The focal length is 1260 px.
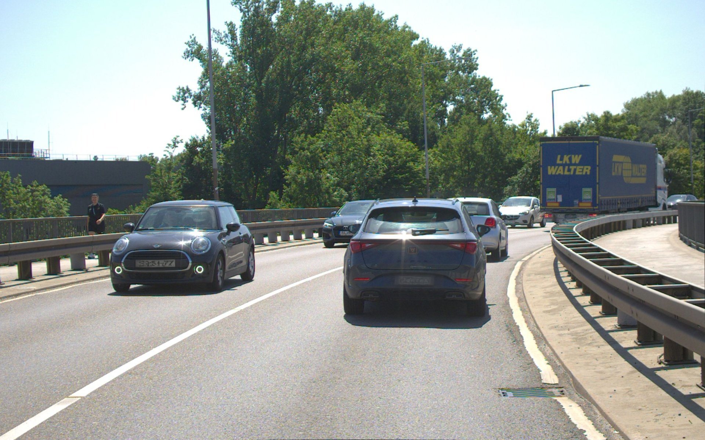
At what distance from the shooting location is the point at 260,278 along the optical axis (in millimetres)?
22281

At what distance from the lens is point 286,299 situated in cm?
1810

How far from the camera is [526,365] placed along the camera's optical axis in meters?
11.2

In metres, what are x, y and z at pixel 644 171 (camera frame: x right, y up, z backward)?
(14.01, 2.10, -59.75)

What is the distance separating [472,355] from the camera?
1186 cm

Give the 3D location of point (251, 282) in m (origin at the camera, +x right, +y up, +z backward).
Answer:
(-1.68, -1.14, -21.47)

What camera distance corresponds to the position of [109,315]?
51.8ft

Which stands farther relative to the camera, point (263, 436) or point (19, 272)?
point (19, 272)

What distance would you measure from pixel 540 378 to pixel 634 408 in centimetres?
183

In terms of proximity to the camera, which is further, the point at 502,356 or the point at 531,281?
the point at 531,281

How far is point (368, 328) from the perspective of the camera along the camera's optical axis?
14140 mm

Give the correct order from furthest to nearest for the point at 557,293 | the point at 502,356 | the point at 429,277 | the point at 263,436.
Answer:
the point at 557,293 > the point at 429,277 > the point at 502,356 > the point at 263,436

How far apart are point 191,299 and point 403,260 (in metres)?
4.91

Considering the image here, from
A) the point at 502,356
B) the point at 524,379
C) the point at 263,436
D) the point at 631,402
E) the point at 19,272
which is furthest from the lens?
the point at 19,272

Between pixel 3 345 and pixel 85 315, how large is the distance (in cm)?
324

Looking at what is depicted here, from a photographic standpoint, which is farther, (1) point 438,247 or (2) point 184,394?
(1) point 438,247

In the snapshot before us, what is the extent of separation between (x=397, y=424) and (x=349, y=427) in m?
0.33

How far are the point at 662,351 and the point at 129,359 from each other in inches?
188

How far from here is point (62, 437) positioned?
7.87 meters

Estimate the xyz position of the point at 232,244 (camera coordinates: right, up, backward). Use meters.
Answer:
(-1.85, -0.45, -19.75)

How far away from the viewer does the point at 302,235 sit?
39.7 m

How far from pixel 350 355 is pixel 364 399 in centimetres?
255

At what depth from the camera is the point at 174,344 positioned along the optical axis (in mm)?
12804
